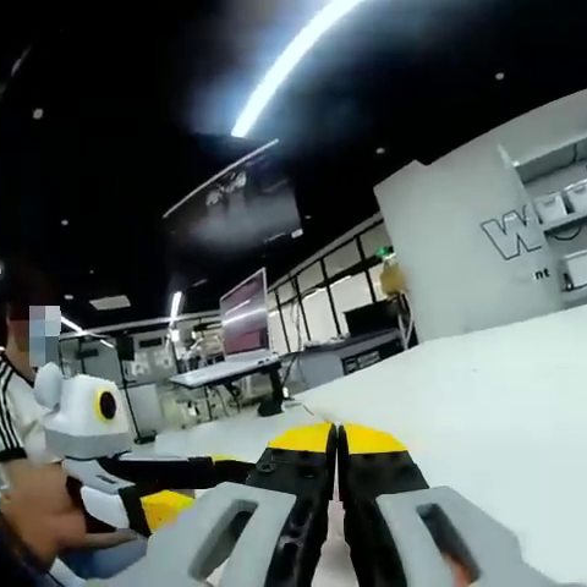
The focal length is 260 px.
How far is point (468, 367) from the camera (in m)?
0.53
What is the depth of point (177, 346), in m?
4.93
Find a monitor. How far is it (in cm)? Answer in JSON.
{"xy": [245, 305], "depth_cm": 77.1}
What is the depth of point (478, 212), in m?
2.27
